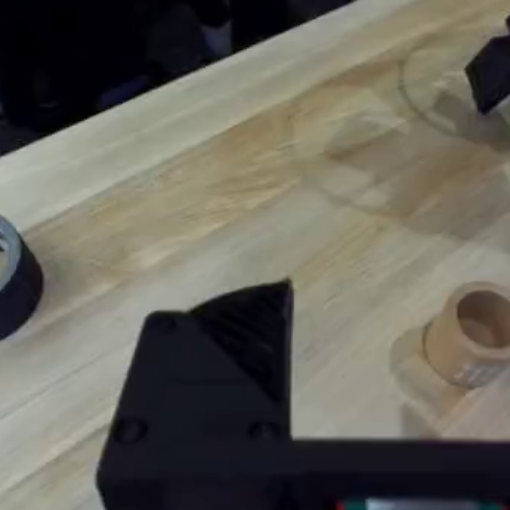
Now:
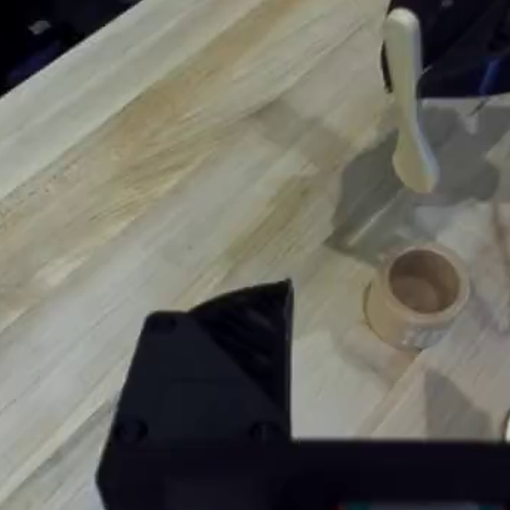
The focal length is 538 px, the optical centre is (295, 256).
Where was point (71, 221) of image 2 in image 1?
[169, 215]
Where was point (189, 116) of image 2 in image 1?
[287, 145]
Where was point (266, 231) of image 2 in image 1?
[342, 255]
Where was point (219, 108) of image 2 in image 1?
[314, 143]
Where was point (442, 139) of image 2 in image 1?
out of view
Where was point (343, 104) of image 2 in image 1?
[426, 158]
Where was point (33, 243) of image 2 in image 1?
[133, 228]
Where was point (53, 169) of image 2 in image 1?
[161, 169]
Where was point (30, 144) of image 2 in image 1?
[144, 144]
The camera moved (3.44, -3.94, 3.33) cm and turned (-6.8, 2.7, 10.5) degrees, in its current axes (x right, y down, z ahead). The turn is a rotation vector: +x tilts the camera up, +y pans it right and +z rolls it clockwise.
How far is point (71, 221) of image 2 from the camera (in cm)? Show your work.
Match in image 1: (169, 215)
Lens distortion: small
With the camera's turn undone = (169, 215) rotated by (6.8, -2.7, -10.5) degrees = (129, 176)
Shift in x = 129 - 71 = 58 px
Pixels from centre = 129 - 295 = -166 px
Depth = (focal length × move right - pixels from centre × move ahead) / shift = (538 × 3.44 - (-166) × 3.33) / 58 = (1850.72 - (-552.78)) / 58 = 2403.5 / 58 = 41.4 cm
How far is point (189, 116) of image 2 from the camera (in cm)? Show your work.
Match in image 1: (287, 145)
Lens distortion: small
With the camera's turn undone = (287, 145) rotated by (6.8, -2.7, -10.5) degrees = (234, 82)
Shift in x = 234 - 189 = 45 px
Pixels from centre = 234 - 295 = -61 px
Depth = (focal length × move right - pixels from centre × move ahead) / shift = (538 × 3.44 - (-61) × 3.33) / 45 = (1850.72 - (-203.13)) / 45 = 2053.85 / 45 = 45.6 cm
